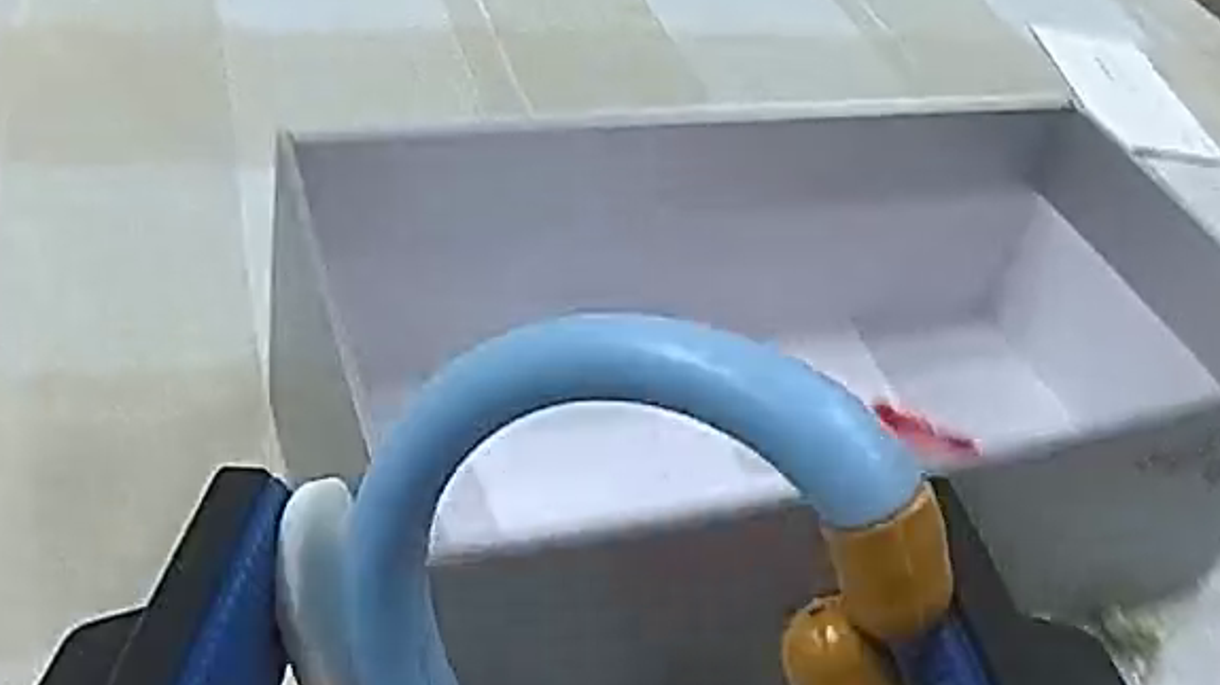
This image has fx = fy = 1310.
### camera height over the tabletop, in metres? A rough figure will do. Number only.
0.19

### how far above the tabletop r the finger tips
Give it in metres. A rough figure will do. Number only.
0.09

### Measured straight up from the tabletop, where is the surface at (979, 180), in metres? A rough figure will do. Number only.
0.04

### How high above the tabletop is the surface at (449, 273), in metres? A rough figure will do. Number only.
0.03

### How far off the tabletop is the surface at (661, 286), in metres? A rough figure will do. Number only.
0.02

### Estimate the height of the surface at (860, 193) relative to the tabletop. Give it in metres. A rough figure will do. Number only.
0.04

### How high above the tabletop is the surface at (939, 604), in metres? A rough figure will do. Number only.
0.11

